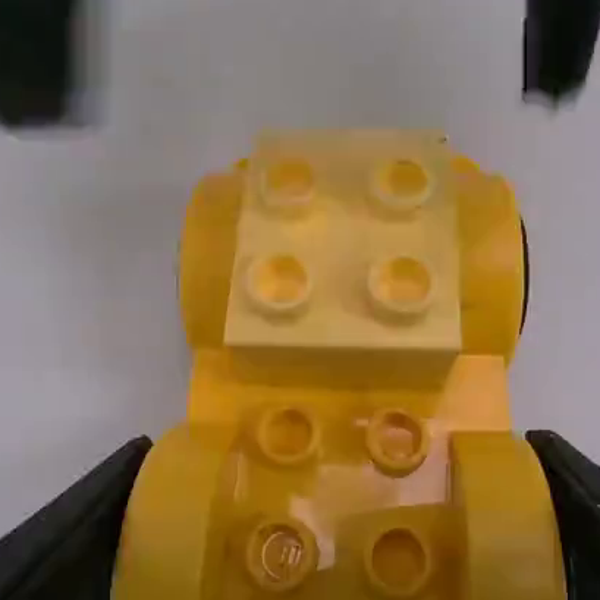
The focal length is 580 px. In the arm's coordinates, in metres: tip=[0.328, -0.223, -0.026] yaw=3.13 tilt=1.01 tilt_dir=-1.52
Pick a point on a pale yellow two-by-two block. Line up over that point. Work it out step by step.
Pale yellow two-by-two block: at (342, 238)
Going straight down, the gripper lands at: (342, 465)
Gap right in the picture ≈ 0.003 m
Gap up in the picture ≈ 0.025 m
Picture right, in the arm's axes = (cos(yaw), sin(yaw)) = (cos(3.13), sin(3.13)) = (-1.000, 0.012)
Picture up, in the arm's axes = (-sin(yaw), cos(yaw)) = (-0.012, -1.000)
Move = gap right × picture right + gap up × picture up = 0.003 × (-1.000, 0.012) + 0.025 × (-0.012, -1.000) = (-0.003, -0.025) m
Target = tip + move = (0.328, -0.223) + (-0.003, -0.025) = (0.325, -0.248) m
Length of the move = √((-0.003)² + (-0.025)²) = 0.025 m
Lined up to begin with (within 0.02 m)? 0.025 ≥ 0.02, so no
